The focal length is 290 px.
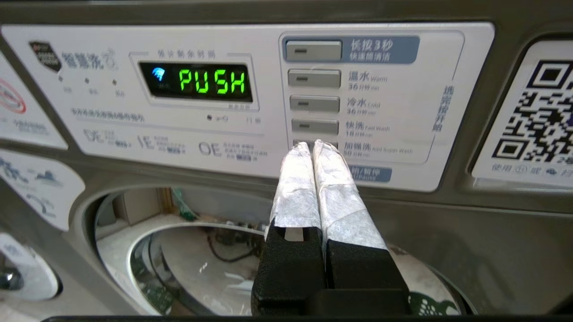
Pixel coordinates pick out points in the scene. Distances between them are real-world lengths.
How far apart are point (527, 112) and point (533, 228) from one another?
0.281ft

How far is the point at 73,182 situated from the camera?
28.3cm

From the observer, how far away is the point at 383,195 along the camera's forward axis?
190 millimetres

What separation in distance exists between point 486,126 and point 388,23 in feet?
0.24

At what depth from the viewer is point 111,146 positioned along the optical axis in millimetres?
224

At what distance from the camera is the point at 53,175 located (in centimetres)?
28.7

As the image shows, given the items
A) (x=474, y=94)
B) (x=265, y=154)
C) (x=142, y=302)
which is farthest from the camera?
(x=142, y=302)

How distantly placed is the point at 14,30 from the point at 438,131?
10.38 inches

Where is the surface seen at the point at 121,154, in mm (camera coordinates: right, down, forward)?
(-131, -6, 226)

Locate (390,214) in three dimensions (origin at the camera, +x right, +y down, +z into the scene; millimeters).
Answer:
(71, 36, 200)

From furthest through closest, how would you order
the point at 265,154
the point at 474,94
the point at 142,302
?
the point at 142,302 > the point at 265,154 > the point at 474,94

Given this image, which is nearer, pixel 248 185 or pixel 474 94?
pixel 474 94

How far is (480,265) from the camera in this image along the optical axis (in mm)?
204

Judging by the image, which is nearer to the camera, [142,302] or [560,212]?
[560,212]

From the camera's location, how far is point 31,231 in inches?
18.83

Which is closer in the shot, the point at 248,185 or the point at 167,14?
the point at 167,14

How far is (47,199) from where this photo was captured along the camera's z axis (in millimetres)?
336

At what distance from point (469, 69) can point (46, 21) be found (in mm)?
236

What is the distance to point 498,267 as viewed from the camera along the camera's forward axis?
202mm

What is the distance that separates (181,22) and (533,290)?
0.961 feet

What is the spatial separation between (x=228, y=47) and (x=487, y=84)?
0.13 meters

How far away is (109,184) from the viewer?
0.865 ft

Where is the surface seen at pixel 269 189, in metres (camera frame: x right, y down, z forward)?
(-0.013, 0.019, 0.210)
